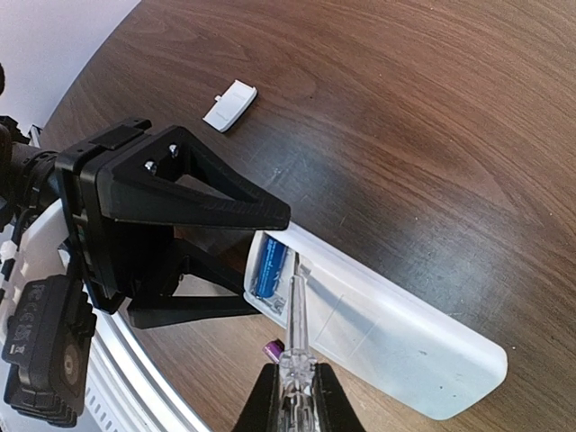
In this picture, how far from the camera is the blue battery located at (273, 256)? 14.0 centimeters
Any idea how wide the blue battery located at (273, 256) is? 1.0 centimeters
